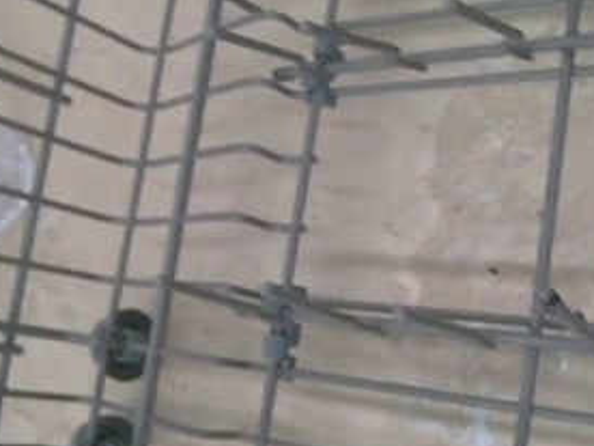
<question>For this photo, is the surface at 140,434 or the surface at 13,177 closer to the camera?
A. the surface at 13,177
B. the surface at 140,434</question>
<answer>B. the surface at 140,434</answer>
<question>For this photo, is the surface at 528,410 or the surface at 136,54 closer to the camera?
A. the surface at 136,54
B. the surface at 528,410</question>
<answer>B. the surface at 528,410</answer>
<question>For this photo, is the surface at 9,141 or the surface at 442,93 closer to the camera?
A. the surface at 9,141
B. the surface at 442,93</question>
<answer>B. the surface at 442,93</answer>
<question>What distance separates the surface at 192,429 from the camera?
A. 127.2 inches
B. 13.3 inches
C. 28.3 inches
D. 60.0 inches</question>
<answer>B. 13.3 inches</answer>
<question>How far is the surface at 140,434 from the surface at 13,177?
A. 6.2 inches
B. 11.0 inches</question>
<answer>B. 11.0 inches</answer>
